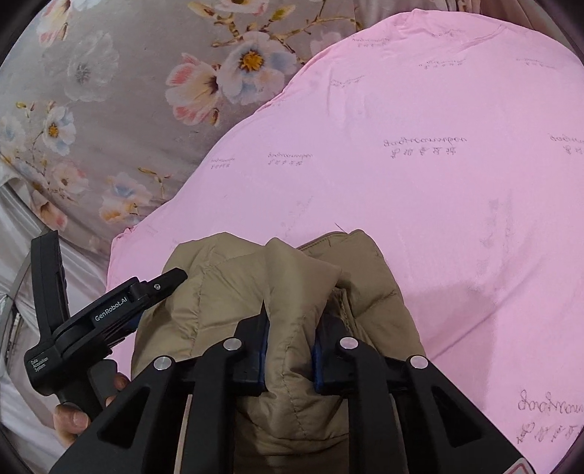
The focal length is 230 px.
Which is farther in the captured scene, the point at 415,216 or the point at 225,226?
the point at 225,226

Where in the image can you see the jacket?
[223,291]

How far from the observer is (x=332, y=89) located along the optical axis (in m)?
0.40

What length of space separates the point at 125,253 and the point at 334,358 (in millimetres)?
812

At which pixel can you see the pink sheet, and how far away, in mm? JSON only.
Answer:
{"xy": [439, 180], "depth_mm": 174}

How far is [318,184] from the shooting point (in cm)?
28.3

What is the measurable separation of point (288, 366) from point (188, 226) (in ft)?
1.69

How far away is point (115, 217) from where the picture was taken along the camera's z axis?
2.316 ft

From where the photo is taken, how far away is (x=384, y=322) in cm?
11.1

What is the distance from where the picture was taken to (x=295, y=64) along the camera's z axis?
19.98 inches

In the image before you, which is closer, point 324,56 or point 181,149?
point 324,56

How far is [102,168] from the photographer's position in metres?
0.53

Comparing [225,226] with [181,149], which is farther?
[181,149]

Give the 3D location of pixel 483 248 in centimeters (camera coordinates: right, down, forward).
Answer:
(13.6, 0.7, 12.2)

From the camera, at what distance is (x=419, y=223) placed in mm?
169

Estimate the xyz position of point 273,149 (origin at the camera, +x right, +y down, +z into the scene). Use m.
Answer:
(-0.035, -0.165, 0.414)

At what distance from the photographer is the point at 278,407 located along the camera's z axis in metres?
0.06

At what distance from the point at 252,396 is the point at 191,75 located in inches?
25.74

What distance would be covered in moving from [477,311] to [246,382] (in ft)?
0.46
